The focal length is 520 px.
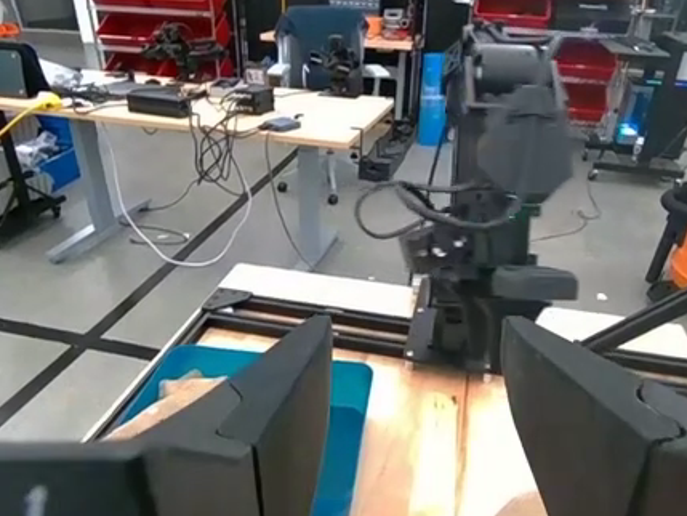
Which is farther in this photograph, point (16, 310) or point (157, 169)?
point (157, 169)

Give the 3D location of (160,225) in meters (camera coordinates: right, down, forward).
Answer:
(-1.091, -0.198, 3.172)

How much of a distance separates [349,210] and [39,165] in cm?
196.4

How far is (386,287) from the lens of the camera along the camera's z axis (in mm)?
903

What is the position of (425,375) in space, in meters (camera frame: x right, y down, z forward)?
(0.114, 0.163, 0.715)

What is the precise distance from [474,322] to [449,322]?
21.3cm

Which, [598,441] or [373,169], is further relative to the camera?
[373,169]

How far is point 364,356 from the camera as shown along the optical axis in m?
0.749

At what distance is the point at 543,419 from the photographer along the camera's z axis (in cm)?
8.4

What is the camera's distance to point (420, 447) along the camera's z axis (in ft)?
1.993

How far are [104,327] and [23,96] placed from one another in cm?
112.5

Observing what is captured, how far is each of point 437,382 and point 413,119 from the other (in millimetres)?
4335

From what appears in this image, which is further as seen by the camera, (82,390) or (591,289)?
(591,289)

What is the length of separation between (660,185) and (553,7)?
1762mm

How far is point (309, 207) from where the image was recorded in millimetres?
2741

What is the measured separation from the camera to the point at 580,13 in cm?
423.3

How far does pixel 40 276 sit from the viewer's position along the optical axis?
264.2 cm

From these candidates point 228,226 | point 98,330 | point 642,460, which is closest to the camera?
point 642,460

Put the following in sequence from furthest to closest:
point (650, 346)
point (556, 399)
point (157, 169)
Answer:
point (157, 169)
point (650, 346)
point (556, 399)

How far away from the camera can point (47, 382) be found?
1991 mm

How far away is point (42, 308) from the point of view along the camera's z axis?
7.902 ft

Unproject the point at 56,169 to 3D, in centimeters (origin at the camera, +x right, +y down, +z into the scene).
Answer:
(-185.8, -57.9, 344.9)

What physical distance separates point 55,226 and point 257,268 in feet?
8.727
